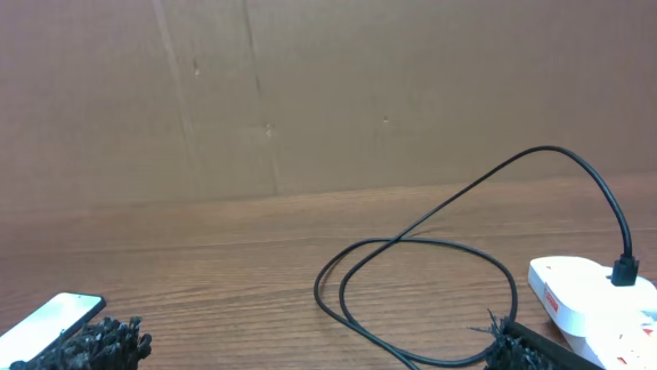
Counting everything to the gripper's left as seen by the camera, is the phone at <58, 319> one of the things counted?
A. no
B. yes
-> B. yes
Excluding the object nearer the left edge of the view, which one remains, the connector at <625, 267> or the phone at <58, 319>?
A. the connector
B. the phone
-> A. the connector
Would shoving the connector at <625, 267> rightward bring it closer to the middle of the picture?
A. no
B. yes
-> A. no
